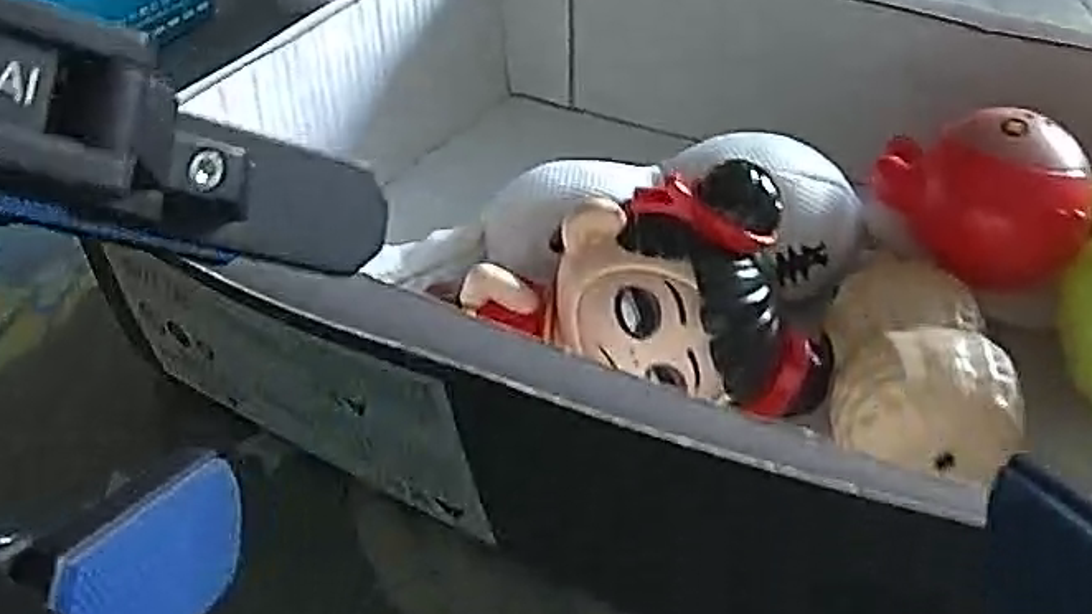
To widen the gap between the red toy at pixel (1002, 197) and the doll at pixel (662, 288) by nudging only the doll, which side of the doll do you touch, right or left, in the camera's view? right
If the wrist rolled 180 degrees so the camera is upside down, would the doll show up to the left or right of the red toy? right
